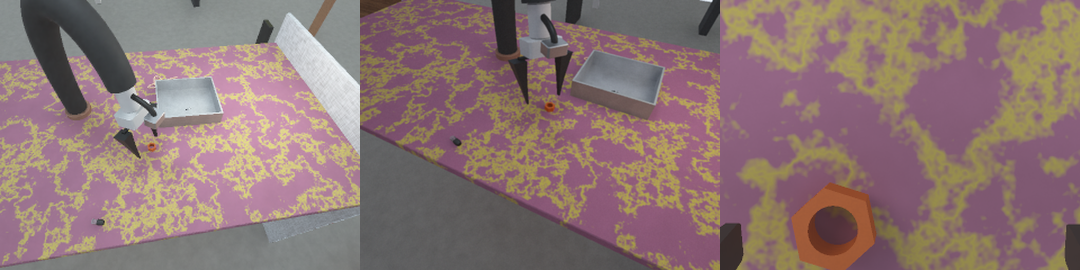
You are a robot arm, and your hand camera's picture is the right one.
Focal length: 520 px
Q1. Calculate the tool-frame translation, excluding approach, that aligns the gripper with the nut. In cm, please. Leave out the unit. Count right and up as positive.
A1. [-3.1, -2.3]

